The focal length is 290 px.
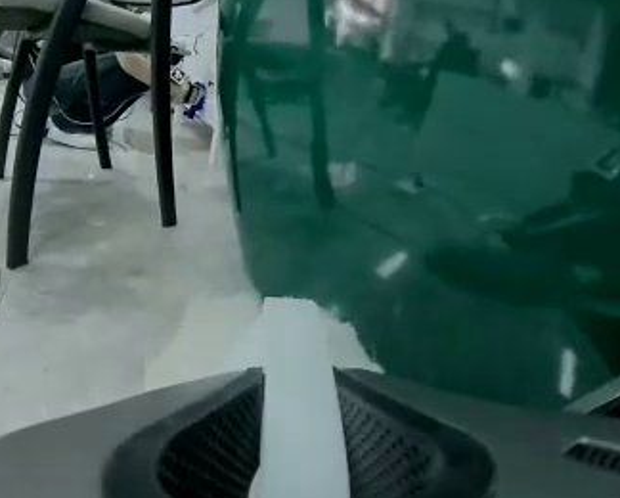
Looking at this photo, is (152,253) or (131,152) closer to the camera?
(152,253)

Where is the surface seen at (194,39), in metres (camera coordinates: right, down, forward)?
(-0.610, -1.131, 1.257)

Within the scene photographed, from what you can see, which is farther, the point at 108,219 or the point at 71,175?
the point at 71,175

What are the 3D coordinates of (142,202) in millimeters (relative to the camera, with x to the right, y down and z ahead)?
(-439, -121, 680)

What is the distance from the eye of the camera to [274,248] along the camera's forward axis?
442 mm

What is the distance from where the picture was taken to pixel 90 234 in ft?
1.629

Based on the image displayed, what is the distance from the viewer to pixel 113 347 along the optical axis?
326mm

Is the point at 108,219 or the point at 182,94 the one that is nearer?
the point at 108,219

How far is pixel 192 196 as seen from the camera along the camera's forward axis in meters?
0.805

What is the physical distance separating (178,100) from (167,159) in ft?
2.630

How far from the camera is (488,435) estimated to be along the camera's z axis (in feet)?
0.166

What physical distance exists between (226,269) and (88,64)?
711 millimetres

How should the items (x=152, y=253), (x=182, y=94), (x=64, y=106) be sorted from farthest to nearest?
(x=182, y=94) → (x=64, y=106) → (x=152, y=253)

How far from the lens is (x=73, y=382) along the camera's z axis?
0.263m

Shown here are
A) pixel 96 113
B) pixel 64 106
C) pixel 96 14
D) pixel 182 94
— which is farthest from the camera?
pixel 182 94

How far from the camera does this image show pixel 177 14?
1.313 meters

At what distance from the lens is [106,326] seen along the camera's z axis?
34.6cm

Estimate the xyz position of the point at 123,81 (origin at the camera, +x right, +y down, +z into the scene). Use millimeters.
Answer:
(-719, -650, 884)

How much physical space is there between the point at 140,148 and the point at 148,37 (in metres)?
0.797

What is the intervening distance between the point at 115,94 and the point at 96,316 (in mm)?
986

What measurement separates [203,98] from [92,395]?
1.265 m

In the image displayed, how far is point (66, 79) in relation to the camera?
0.721 meters

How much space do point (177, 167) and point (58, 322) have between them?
0.800 m
